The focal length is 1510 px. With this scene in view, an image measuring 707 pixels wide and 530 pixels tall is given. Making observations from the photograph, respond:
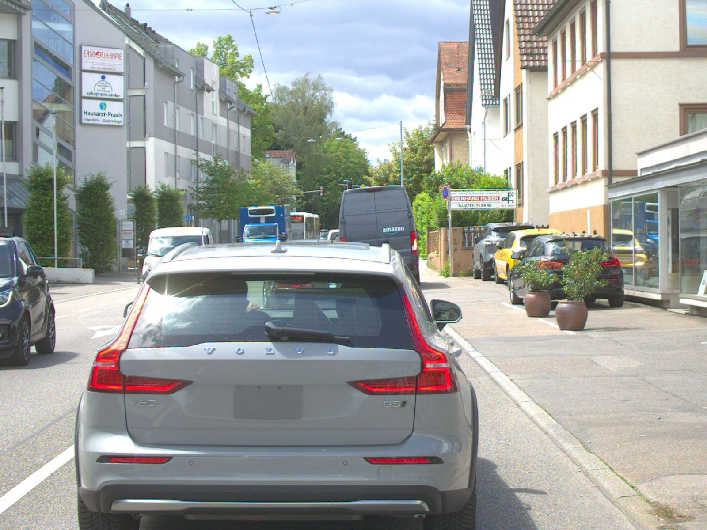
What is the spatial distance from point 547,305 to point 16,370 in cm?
1173

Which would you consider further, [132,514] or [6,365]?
[6,365]

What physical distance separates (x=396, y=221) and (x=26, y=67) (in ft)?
85.5

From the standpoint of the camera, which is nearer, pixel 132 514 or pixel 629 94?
pixel 132 514

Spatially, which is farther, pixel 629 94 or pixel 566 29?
pixel 566 29

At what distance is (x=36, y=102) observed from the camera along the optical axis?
5997 centimetres

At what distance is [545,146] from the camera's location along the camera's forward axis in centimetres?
5291

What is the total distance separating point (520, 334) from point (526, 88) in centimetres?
3522

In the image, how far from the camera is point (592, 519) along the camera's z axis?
8311 millimetres

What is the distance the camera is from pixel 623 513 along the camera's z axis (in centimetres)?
844

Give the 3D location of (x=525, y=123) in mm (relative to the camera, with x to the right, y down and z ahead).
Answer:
(6661, -5437, 58584)

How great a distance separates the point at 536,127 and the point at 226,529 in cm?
4856

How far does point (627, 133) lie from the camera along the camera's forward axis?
36965 millimetres

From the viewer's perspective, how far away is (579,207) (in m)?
43.5

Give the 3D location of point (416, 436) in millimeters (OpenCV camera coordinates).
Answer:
(260, 710, 6308)

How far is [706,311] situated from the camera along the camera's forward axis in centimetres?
2530

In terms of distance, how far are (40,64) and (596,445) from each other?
170ft

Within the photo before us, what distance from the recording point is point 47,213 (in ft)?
169

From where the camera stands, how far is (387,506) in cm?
624

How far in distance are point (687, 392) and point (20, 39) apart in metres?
49.5

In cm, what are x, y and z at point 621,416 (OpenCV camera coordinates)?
(222, 124, 1251)

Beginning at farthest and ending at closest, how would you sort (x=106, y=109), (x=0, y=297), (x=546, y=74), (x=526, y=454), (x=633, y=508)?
(x=106, y=109)
(x=546, y=74)
(x=0, y=297)
(x=526, y=454)
(x=633, y=508)

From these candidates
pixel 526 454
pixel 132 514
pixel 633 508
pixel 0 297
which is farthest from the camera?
pixel 0 297
